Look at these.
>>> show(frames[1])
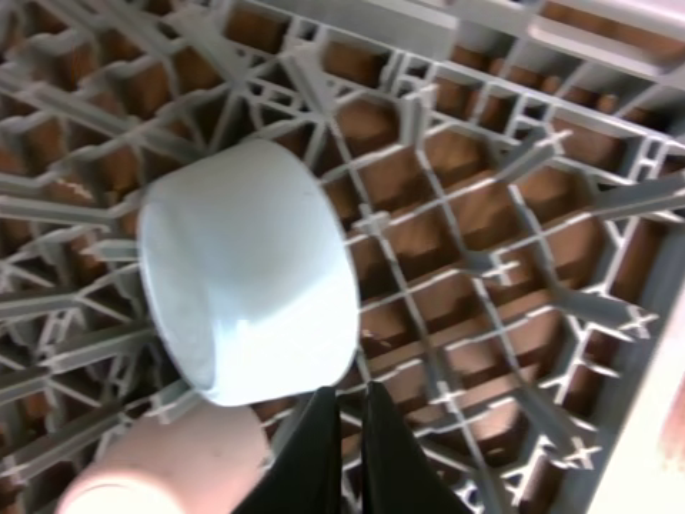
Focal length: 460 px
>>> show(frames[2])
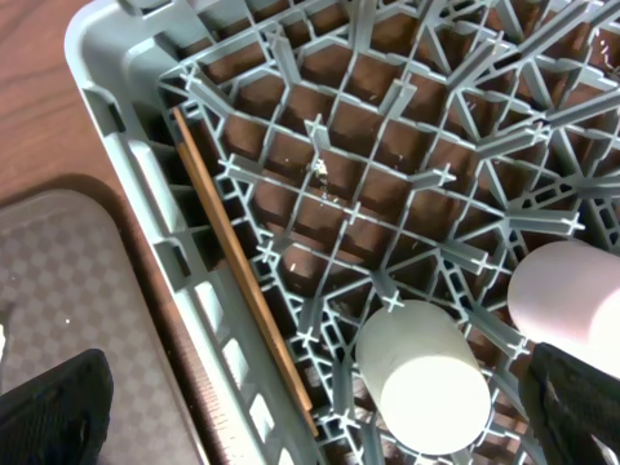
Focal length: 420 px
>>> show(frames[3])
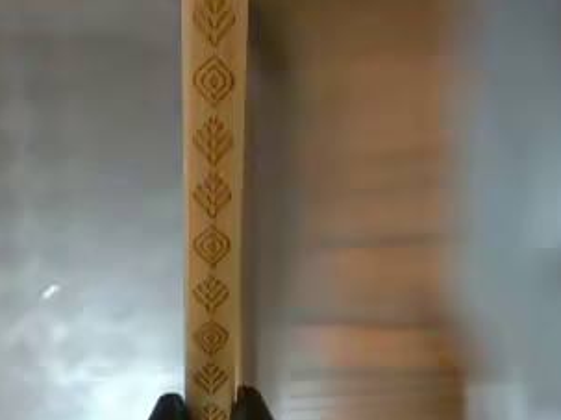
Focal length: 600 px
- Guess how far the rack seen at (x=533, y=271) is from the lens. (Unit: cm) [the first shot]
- 25.7 cm
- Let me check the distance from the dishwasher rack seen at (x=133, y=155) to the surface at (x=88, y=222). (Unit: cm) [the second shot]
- 12.4 cm
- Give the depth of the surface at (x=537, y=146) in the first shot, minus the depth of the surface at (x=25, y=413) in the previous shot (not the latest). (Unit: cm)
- 10.6 cm
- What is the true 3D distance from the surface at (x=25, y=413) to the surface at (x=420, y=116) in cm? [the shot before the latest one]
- 29.8 cm
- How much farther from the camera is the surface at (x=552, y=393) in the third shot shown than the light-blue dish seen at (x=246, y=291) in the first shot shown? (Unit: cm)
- 5.4 cm
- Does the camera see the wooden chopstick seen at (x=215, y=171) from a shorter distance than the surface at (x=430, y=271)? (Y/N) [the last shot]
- Y
